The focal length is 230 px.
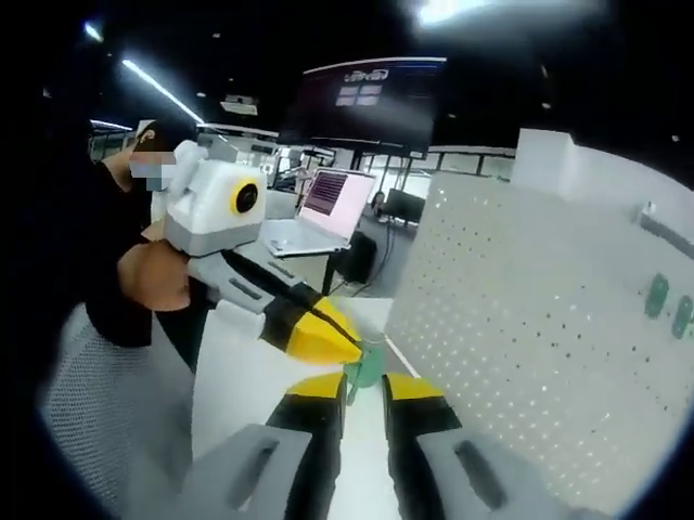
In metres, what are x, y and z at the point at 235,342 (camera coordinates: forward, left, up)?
(0.349, 0.220, -0.137)

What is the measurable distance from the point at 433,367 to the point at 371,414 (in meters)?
0.136

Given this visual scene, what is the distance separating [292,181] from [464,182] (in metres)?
4.671

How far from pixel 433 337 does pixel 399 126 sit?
20.64 inches

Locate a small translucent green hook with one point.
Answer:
(364,366)

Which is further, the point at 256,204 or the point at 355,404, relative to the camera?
the point at 355,404

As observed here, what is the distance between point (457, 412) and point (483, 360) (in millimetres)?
104

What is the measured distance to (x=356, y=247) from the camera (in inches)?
106.25

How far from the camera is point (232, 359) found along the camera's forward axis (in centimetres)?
31.1

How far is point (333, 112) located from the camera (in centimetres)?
62.9

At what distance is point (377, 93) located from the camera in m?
0.544

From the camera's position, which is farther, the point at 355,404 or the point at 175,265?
the point at 355,404

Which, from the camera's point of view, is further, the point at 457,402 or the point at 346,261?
the point at 346,261

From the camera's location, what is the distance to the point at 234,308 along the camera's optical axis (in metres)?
0.116

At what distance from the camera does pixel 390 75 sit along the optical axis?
0.512 metres

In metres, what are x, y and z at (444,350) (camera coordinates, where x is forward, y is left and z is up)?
(0.344, -0.139, -0.140)

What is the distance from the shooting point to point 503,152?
277.6 centimetres

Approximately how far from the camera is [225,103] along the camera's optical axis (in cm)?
317.6

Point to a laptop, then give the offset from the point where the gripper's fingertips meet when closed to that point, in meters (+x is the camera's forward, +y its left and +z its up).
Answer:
(326, 206), offset (0.669, 0.129, 0.267)
